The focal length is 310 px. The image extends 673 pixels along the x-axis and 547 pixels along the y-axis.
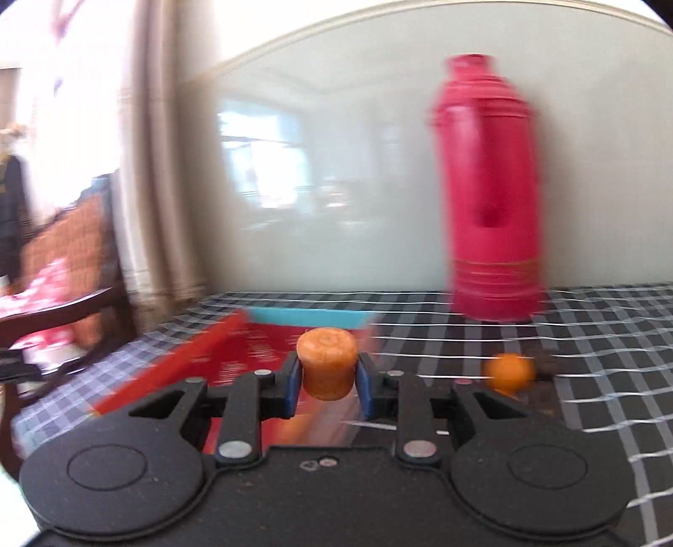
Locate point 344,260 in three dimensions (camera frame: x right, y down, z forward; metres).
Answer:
(0.029, -0.045, 0.580)

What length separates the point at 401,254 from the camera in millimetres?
532

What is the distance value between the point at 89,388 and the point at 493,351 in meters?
0.496

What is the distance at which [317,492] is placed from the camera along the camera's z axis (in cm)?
4.6

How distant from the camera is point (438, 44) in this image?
1.284 ft

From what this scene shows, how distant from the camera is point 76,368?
0.576 metres

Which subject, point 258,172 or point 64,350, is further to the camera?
point 64,350

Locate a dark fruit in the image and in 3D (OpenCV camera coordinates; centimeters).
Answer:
(547,364), at (19.1, 6.9, 22.0)

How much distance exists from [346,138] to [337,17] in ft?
0.869

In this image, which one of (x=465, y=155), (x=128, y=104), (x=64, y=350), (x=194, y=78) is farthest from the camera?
(x=64, y=350)

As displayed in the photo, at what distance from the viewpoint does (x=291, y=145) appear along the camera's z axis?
0.557m

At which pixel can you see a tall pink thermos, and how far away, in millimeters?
(490, 189), 307 millimeters

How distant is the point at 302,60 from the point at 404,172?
30.6 centimetres

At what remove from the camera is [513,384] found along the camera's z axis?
211 millimetres

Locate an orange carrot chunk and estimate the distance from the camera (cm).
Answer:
(327, 361), 11.6 cm

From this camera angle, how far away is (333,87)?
0.490 metres

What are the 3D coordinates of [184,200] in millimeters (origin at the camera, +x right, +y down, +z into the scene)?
(-336, -198, 661)

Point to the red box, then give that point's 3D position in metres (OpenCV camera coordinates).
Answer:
(252, 349), at (-0.094, 0.079, 0.374)

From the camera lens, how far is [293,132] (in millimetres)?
548

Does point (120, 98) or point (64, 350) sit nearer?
point (120, 98)

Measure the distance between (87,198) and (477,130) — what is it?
1.053 metres
